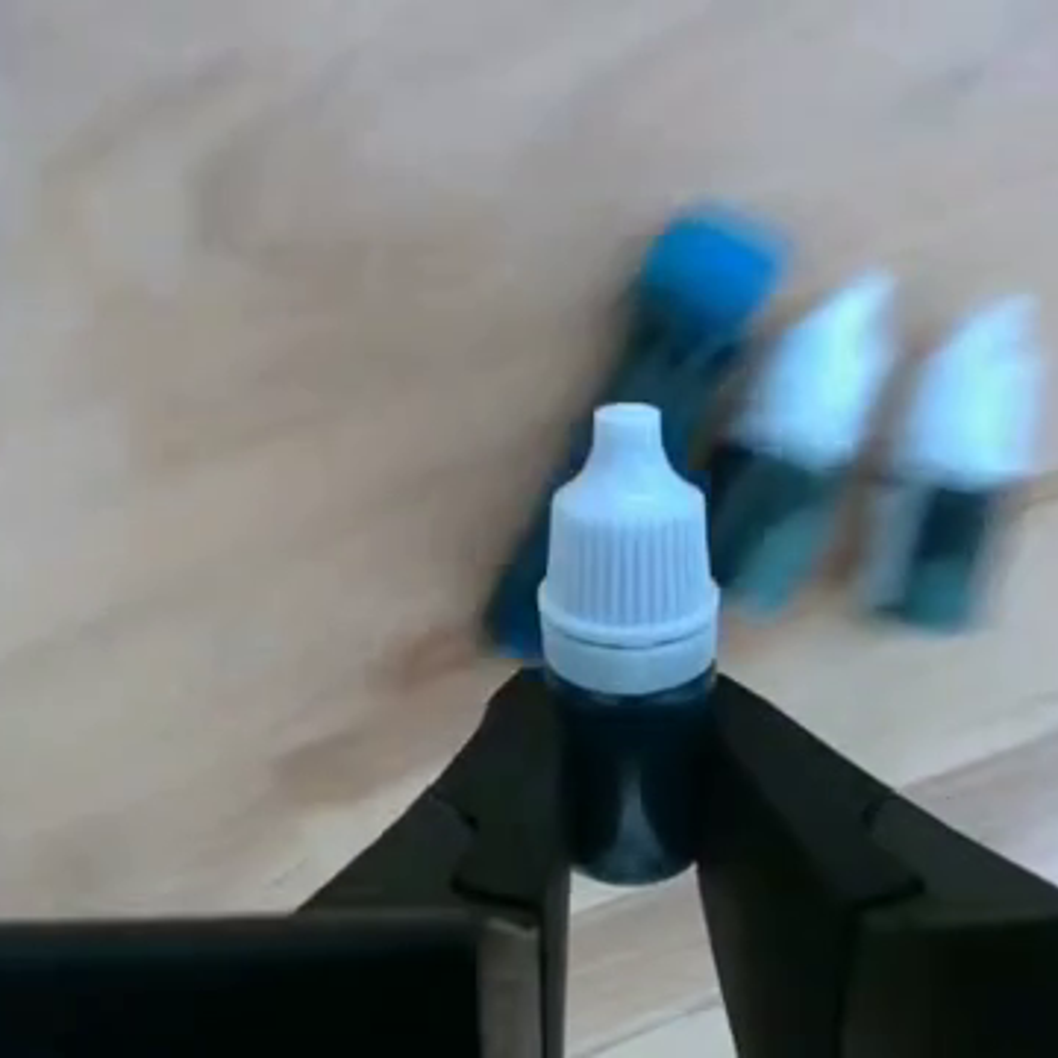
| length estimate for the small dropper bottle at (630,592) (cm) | 5 |
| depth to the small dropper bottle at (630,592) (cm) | 8 |
